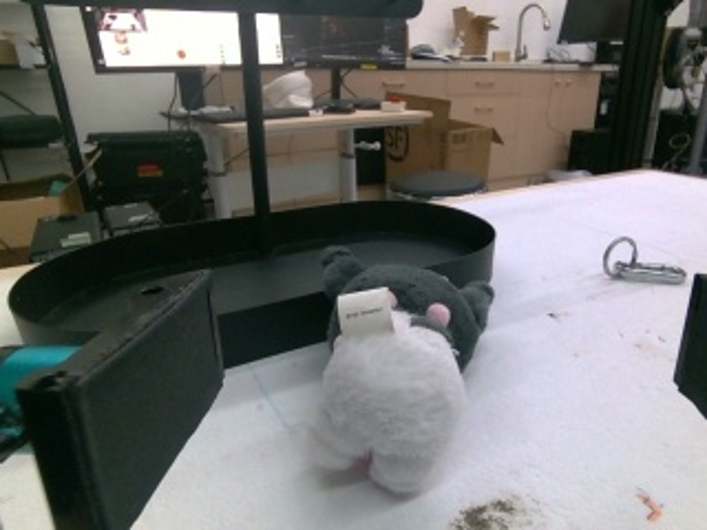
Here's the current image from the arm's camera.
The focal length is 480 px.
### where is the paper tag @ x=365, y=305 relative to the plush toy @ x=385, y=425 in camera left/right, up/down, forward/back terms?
0.007 meters left / 0.035 meters up / 0.014 meters forward.

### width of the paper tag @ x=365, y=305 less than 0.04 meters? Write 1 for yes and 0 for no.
1

